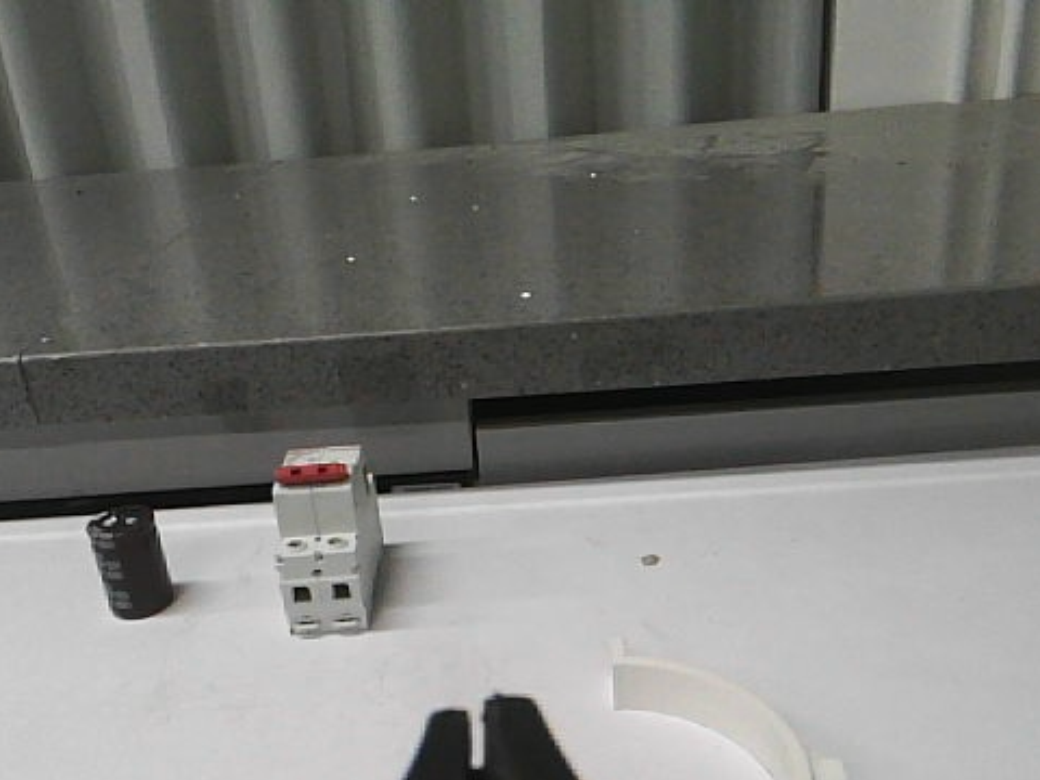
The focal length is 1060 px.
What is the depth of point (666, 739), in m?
0.40
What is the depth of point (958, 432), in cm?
57.7
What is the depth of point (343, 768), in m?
0.40
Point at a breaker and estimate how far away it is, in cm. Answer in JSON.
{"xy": [321, 492], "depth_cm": 46.3}
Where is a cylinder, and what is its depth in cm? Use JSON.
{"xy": [124, 540], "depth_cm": 48.7}
